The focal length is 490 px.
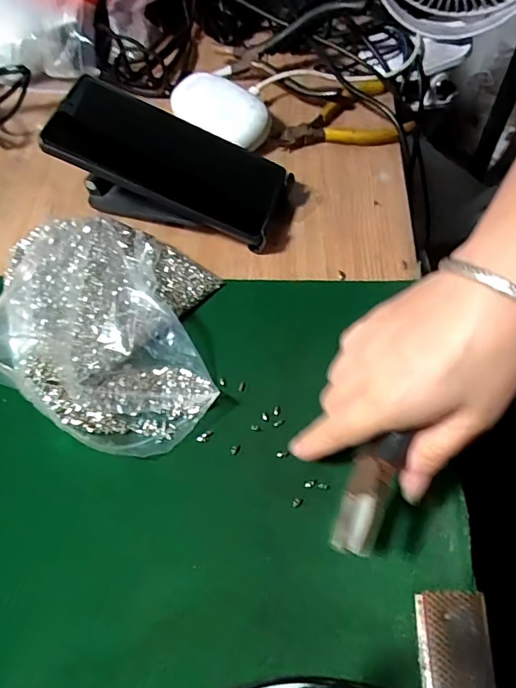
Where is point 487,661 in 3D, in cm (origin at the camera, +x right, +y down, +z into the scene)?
(10.9, 15.1, 22.7)

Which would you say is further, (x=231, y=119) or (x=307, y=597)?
(x=231, y=119)

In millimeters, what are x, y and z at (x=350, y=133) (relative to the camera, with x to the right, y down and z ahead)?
(78, -178, 420)

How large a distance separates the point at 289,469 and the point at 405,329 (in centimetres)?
11.1

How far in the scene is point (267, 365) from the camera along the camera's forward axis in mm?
321

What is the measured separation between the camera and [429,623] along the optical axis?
9.29 inches

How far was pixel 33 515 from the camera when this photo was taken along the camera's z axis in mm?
278

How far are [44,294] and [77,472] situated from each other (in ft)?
0.39

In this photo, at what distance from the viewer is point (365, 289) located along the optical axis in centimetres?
34.8

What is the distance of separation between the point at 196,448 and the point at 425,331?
0.496 ft

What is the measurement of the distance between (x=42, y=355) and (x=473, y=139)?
138.6cm

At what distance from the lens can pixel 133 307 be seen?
326 mm

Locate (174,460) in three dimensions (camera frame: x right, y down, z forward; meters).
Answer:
(-0.049, 0.069, 0.288)

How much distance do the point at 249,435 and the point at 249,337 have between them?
71 millimetres

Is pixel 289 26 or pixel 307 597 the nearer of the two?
pixel 307 597

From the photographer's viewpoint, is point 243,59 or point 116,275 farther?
point 243,59

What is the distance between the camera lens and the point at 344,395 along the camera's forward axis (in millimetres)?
240

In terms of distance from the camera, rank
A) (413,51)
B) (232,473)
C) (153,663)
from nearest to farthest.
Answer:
(153,663) → (232,473) → (413,51)

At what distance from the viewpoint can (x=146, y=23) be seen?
514mm

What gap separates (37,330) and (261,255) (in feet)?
0.54

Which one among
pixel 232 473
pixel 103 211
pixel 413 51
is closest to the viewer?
pixel 232 473

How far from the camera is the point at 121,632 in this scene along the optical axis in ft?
0.81

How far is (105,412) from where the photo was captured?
0.30m
